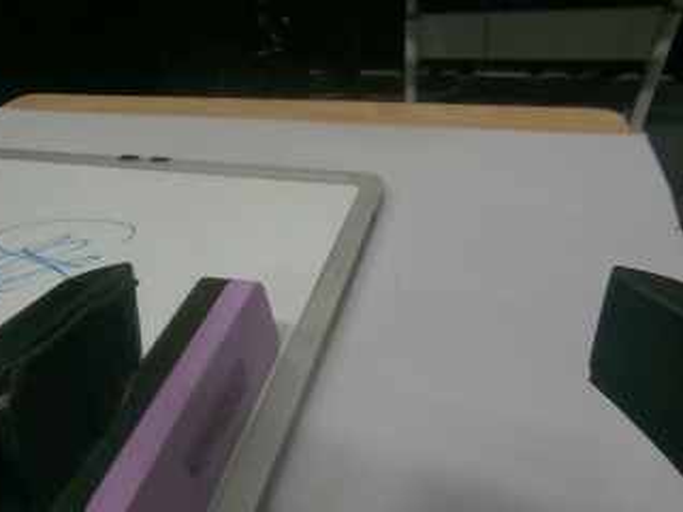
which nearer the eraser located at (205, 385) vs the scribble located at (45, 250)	eraser
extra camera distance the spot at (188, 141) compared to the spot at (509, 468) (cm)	25.4
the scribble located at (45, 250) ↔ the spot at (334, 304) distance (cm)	21.6
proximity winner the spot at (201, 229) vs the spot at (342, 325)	spot at (342, 325)
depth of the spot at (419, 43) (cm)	172.4
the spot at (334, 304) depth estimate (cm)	25.4
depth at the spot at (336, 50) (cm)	202.7
